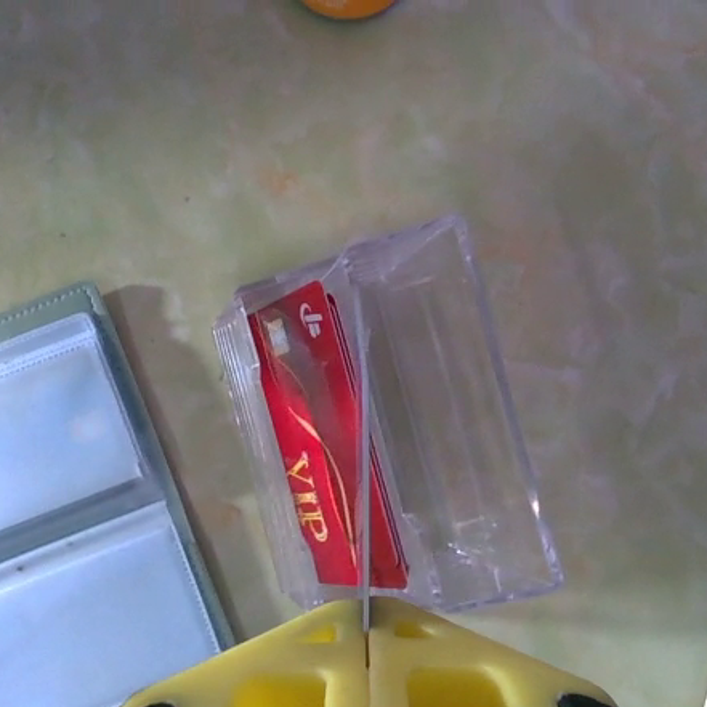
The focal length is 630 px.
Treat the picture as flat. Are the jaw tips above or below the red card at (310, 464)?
Below

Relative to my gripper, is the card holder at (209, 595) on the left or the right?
Left

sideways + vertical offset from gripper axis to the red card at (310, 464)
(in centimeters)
Left: 1.6 centimeters / down: 3.4 centimeters

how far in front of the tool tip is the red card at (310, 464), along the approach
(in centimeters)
10.1 centimeters

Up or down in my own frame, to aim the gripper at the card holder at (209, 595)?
Down

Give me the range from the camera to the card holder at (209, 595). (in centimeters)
22.2 centimeters

